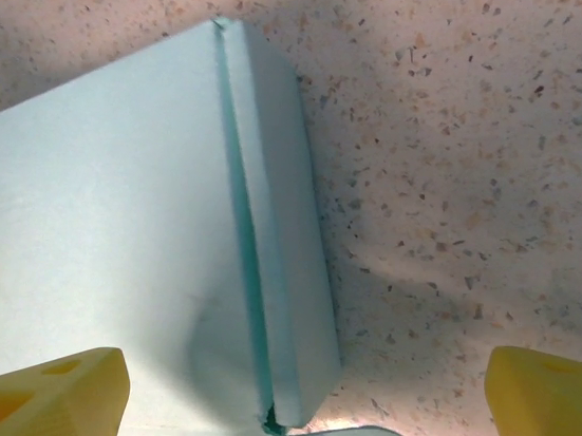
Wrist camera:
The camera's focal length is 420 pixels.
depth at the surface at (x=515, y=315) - 113 millimetres.
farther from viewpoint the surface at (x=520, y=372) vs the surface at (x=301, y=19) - The surface at (x=301, y=19).
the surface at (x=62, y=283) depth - 129 millimetres.
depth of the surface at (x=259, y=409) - 102 millimetres.
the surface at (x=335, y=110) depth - 135 millimetres.
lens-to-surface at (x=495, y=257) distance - 115 millimetres.
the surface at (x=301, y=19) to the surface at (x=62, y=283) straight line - 116 millimetres.
